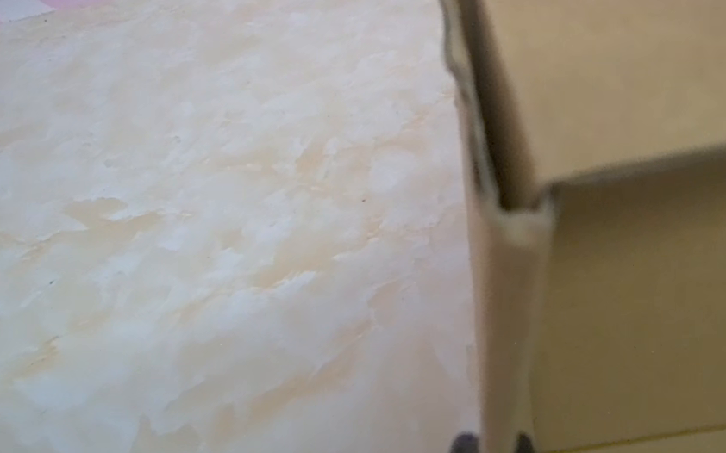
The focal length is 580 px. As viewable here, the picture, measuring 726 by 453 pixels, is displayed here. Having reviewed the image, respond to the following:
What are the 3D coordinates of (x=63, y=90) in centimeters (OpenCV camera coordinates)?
(-17.0, -7.8, 37.9)

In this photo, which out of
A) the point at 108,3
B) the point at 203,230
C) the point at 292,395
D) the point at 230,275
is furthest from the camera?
the point at 108,3

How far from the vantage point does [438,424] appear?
197 mm

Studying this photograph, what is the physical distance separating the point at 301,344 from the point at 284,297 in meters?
0.02

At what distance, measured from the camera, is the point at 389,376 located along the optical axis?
212mm

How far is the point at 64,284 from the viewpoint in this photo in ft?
0.91

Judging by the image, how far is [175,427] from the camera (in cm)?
22.1

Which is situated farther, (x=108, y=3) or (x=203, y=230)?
(x=108, y=3)

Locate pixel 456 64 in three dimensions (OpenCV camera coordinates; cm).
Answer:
(1.2, -1.9, 6.9)

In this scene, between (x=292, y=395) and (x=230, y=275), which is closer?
(x=292, y=395)

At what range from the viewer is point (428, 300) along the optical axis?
22.8 cm

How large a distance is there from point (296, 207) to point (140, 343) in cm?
7.6

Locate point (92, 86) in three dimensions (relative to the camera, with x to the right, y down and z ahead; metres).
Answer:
(-0.154, -0.081, 0.377)

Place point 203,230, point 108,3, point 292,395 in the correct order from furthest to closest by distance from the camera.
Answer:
point 108,3 > point 203,230 > point 292,395

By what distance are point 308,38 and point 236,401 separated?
22.3 centimetres

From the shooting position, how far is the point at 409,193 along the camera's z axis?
265mm

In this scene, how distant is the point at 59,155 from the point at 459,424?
0.824ft

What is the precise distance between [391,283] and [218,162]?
11.9 centimetres

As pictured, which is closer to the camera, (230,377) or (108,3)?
(230,377)

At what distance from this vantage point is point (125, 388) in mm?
235

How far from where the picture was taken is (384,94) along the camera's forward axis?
31.7 cm

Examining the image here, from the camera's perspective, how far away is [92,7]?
0.45 m
